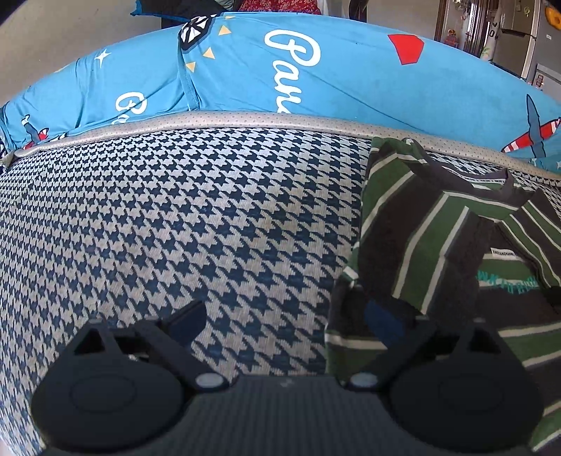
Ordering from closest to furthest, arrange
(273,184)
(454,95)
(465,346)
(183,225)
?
(465,346), (183,225), (273,184), (454,95)

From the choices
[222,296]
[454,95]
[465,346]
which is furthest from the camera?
[454,95]

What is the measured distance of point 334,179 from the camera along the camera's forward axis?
0.916 ft

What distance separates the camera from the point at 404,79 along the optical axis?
0.310m

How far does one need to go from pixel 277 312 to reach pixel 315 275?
4.3cm

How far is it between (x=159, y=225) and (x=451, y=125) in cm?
44.7

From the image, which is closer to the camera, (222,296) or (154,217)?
(222,296)

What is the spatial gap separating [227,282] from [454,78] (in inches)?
17.35

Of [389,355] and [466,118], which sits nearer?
[389,355]

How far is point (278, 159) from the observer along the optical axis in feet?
0.983

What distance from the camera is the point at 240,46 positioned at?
30.8cm

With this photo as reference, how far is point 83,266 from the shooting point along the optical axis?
21.4 centimetres

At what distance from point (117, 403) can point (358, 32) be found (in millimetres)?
449

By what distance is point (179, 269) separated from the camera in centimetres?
21.5

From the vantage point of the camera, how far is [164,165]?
0.989 ft

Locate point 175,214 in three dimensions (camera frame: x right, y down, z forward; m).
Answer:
(-0.115, -0.028, 0.253)

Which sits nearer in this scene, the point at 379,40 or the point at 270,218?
the point at 270,218

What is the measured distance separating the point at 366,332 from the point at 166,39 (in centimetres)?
48.5

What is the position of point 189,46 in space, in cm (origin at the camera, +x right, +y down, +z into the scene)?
(-15.3, -30.8, 30.4)

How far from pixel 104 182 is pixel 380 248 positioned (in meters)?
0.351

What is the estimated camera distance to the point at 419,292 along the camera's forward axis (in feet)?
0.617

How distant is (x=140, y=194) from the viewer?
0.892 ft

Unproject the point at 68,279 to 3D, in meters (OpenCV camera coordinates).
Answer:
(-0.231, 0.040, 0.203)
